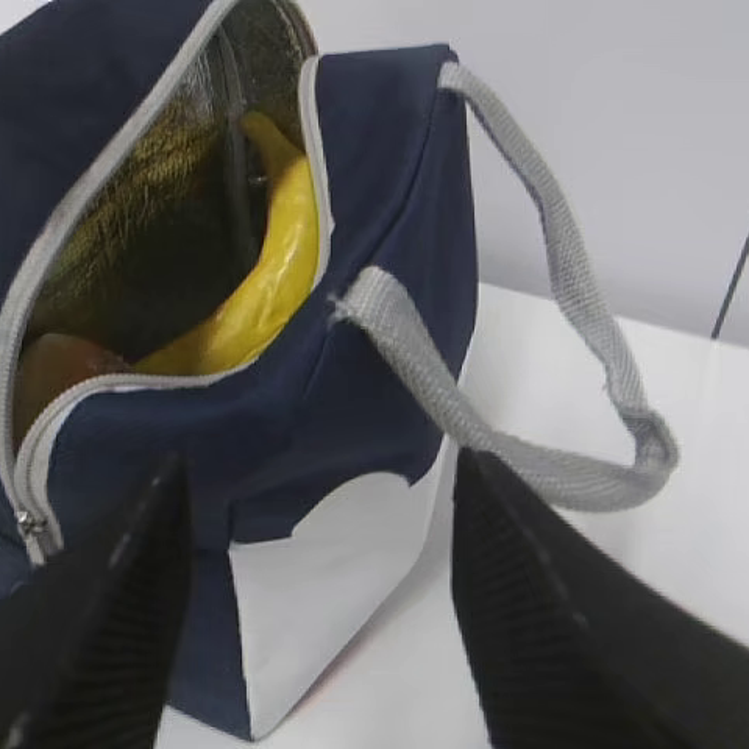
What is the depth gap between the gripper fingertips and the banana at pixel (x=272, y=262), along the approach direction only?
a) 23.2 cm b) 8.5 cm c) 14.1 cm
a) 23.2 cm
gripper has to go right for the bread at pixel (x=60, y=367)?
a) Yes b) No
b) No
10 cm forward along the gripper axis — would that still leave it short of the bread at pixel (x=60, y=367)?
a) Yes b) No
a) Yes
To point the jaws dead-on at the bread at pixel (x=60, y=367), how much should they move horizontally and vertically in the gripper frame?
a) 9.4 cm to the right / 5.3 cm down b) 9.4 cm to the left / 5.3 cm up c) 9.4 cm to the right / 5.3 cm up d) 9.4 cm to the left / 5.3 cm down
d) 9.4 cm to the left / 5.3 cm down
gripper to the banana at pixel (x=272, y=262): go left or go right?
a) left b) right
a) left
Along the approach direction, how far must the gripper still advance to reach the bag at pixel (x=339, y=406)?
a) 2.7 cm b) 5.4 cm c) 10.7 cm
b) 5.4 cm
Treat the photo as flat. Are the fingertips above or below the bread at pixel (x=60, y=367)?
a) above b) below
b) below
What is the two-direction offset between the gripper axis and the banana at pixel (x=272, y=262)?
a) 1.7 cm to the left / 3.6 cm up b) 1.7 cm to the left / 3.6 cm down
b) 1.7 cm to the left / 3.6 cm down
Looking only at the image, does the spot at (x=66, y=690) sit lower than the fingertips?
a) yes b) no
a) yes
